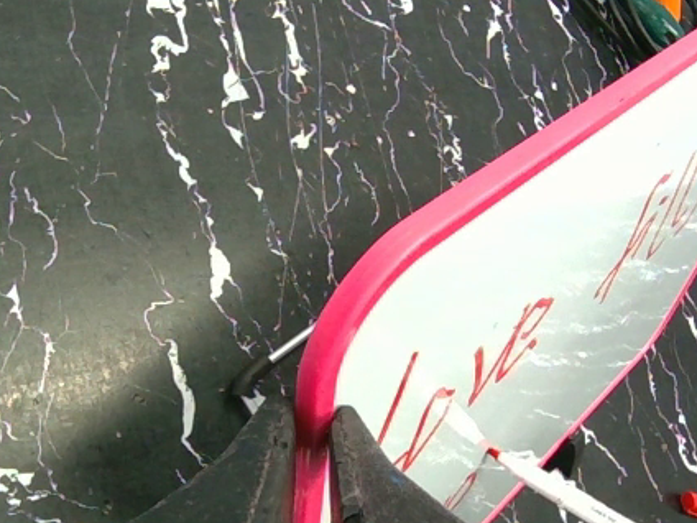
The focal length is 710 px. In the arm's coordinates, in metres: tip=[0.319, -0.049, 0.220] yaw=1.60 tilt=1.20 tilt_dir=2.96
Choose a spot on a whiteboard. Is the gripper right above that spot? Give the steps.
Whiteboard: at (500, 308)
Where the gripper would land: (95, 468)
Error right in the picture ≈ 0.058 m
Error up in the picture ≈ 0.032 m
Picture right, in the arm's axes = (cos(yaw), sin(yaw)) = (cos(1.60), sin(1.60)) = (-0.029, 1.000)
Picture up, in the arm's axes = (-sin(yaw), cos(yaw)) = (-1.000, -0.029)
Move = error right * picture right + error up * picture up = 0.058 * (-0.029, 1.000) + 0.032 * (-1.000, -0.029) = (-0.034, 0.057) m
New position = tip + move = (0.319, -0.049) + (-0.034, 0.057) = (0.285, 0.008) m
Length of the move = sqrt((-0.034)^2 + 0.057^2) = 0.066 m
Lined up (within 0.02 m)? 0.066 >= 0.02, so no
